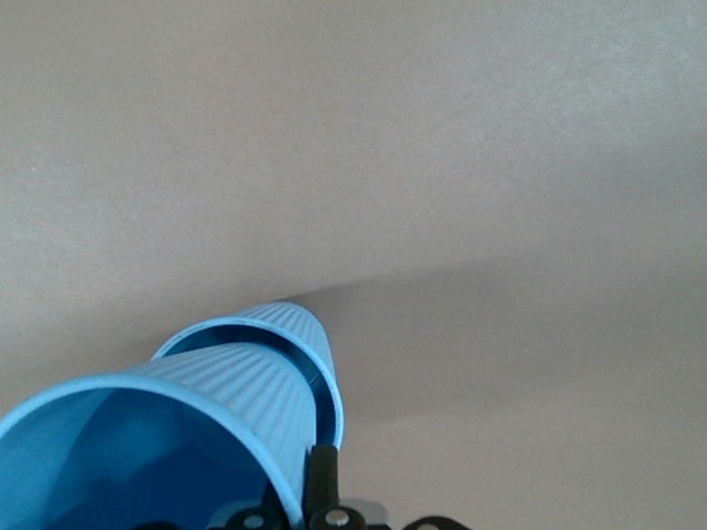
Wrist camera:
Need depth of the point at [609, 75] from the camera. Report lengths in inches. A rough figure will do.
Answer: 11
Need depth of the point at [349, 272] from the camera. Report lengths in inches. A rough figure will do.
Answer: 12
Need depth of the point at [455, 80] from the camera. Report lengths in inches. A rough figure will do.
Answer: 12
Need depth of the held cup at pixel [143, 479] from the camera. Report lengths in inches. A rough figure will do.
Answer: 7
Need depth of the point at [353, 388] from the camera. Report lengths in inches. A rough figure will do.
Answer: 13
Need depth of the point at [430, 350] from the camera. Report lengths in inches. A rough figure will do.
Answer: 12
Please tell me the depth of the point at [687, 217] as seen from the camera. Report lengths in inches. A rough figure will do.
Answer: 12
Please tell me the depth of the point at [600, 275] as seen from the camera. Report lengths in inches. A rough figure will do.
Answer: 12
